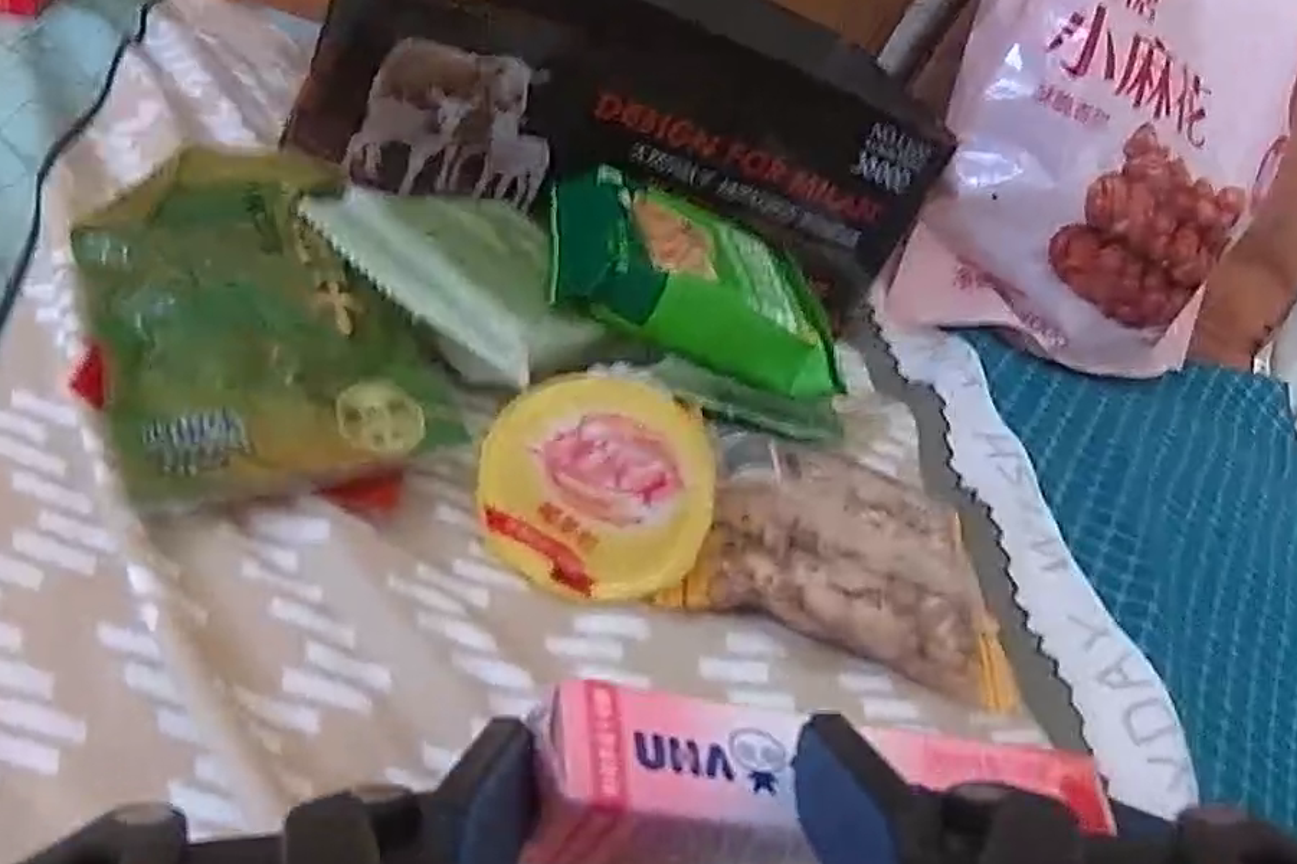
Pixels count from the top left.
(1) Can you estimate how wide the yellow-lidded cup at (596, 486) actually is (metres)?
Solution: Close to 0.047 metres.
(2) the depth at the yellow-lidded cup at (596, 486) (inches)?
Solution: 8.1 inches, roughly.
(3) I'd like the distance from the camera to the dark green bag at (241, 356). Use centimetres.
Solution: 19.2 centimetres or so.
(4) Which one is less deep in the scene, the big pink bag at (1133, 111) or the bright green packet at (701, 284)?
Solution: The bright green packet is in front.
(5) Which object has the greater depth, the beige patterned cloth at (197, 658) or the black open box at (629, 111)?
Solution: The more distant is the black open box.
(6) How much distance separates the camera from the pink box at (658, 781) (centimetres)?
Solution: The depth is 14.4 centimetres.
